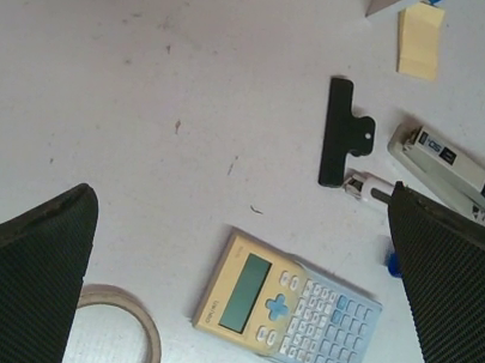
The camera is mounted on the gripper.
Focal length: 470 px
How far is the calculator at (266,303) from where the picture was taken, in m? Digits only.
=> 0.379
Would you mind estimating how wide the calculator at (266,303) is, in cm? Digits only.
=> 7.8
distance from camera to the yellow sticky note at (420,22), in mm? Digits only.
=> 480
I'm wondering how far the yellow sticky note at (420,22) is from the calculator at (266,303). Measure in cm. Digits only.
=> 31.7
